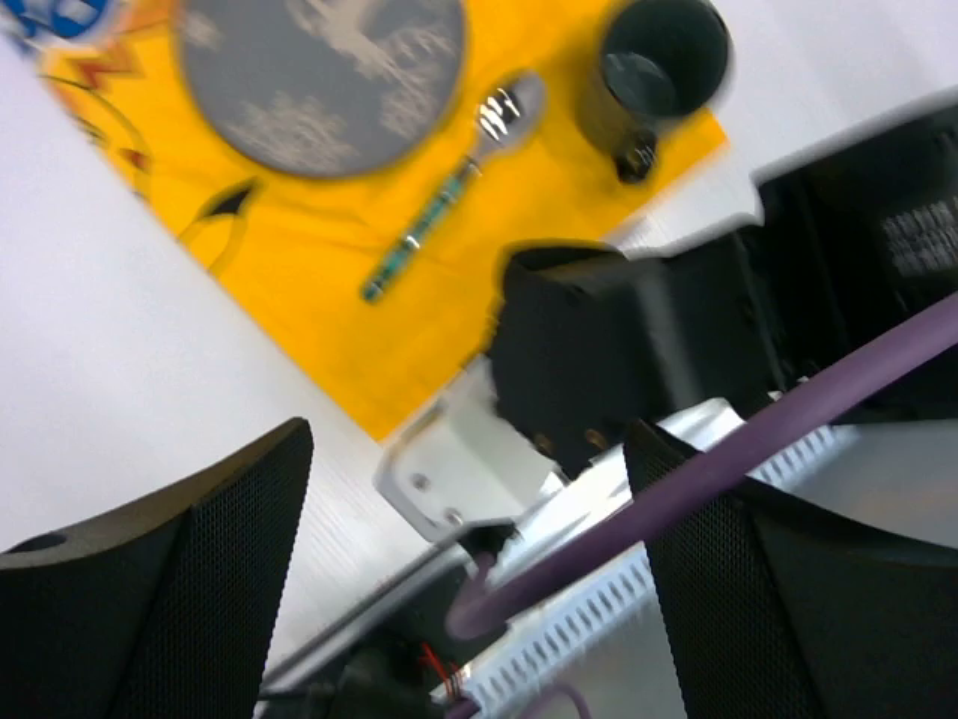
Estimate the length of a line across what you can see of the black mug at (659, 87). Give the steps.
Actual size ≈ 8.0 cm
Edges: (603, 40), (690, 113)
Size in pixels = √((690 − 603)² + (113 − 40)²) = 114 px
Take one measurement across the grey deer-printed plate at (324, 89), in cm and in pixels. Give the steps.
Actual size ≈ 19.3 cm
Edges: (190, 88), (454, 88)
Size in pixels = 454 − 190 = 264 px
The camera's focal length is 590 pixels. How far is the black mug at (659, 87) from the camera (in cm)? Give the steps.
Depth = focal length × actual size / size in pixels = 590 × 8.0 / 114 = 41.4 cm
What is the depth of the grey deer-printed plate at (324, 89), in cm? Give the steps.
Depth = focal length × actual size / size in pixels = 590 × 19.3 / 264 = 43.1 cm
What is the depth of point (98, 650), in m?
0.066
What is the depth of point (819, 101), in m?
0.471
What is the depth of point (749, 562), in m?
0.086
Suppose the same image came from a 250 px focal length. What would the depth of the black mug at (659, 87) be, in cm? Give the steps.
Depth = focal length × actual size / size in pixels = 250 × 8.0 / 114 = 17.5 cm
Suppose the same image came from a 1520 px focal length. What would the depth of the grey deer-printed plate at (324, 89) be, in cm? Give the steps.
Depth = focal length × actual size / size in pixels = 1520 × 19.3 / 264 = 111.1 cm
